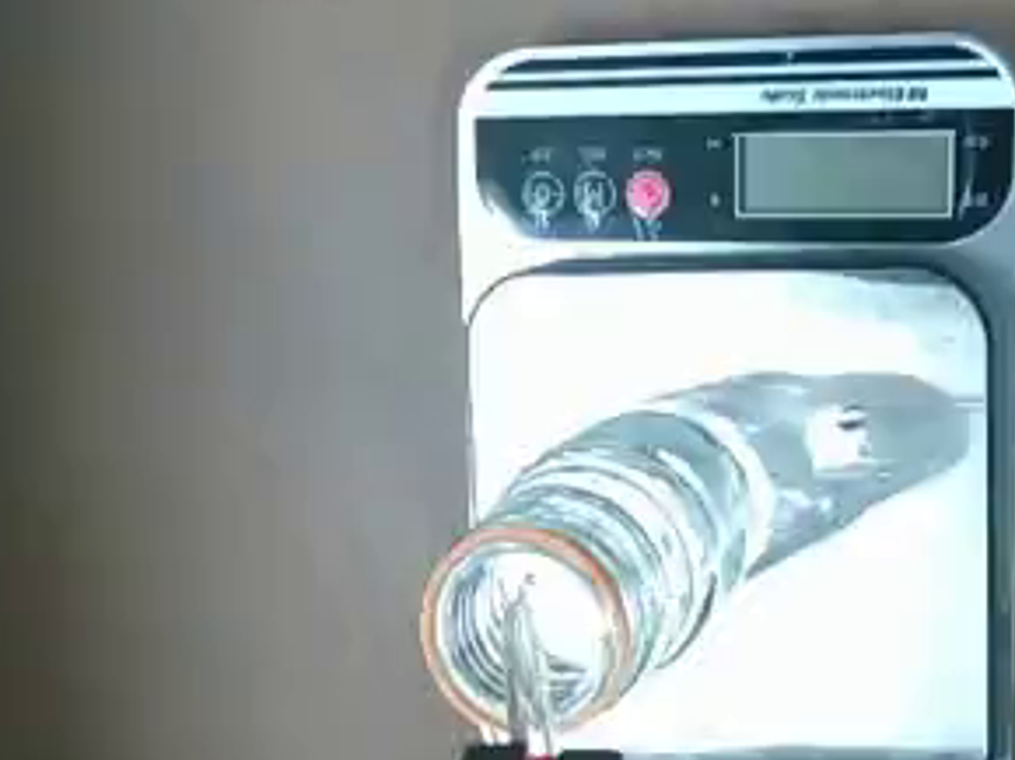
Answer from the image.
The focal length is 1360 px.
What's the actual width across the small bottle? Use centimetres. Just the number.

4.8

How far back from the lens is the small bottle? Use centimetres. Just the number.

25.7

Compute the depth of the balance in camera coordinates. Use centimetres. Just the number.

35.4

